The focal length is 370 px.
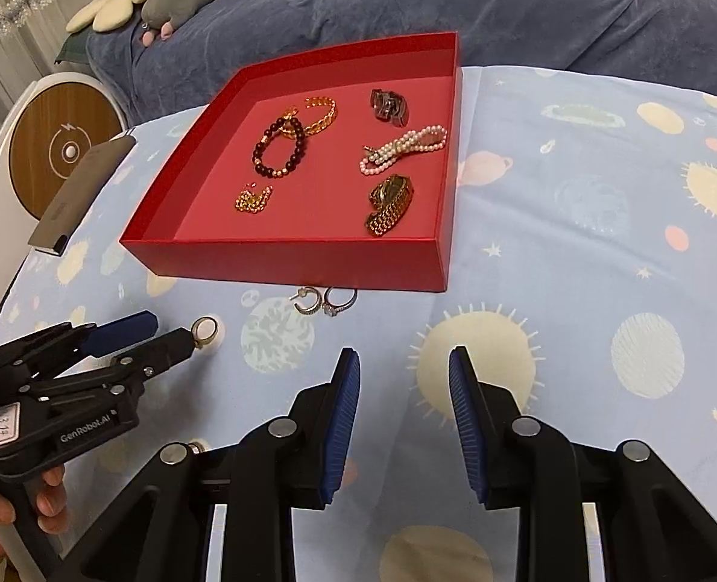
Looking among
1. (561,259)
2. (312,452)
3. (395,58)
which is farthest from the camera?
(395,58)

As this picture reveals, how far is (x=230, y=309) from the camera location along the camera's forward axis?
0.244 meters

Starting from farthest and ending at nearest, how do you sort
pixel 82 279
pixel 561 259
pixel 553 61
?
pixel 553 61 > pixel 82 279 > pixel 561 259

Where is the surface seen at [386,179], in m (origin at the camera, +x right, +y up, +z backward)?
(0.018, 0.075, -0.242)

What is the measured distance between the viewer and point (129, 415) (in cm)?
13.5

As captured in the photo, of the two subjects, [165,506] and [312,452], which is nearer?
[165,506]

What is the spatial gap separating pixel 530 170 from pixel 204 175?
0.288 metres

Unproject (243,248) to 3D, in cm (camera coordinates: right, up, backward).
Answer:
(-6.7, 2.4, -20.7)

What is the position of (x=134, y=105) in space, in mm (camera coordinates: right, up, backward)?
(-772, 590, -963)

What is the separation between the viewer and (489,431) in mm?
80

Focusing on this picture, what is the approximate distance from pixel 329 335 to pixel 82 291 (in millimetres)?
301

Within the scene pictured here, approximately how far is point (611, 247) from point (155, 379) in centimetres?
31.4

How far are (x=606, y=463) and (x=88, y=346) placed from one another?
25.7 centimetres

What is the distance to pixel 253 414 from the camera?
7.95 inches

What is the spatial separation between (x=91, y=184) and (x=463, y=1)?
2.378 ft

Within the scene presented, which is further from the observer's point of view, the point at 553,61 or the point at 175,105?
the point at 175,105

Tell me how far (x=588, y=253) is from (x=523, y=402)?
0.315ft

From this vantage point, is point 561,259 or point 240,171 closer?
point 561,259

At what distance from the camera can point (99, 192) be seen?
41.8 cm

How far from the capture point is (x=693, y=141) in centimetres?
19.4

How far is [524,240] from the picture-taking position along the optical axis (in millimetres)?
204

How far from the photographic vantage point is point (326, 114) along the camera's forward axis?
0.325 metres

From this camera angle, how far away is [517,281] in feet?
0.634
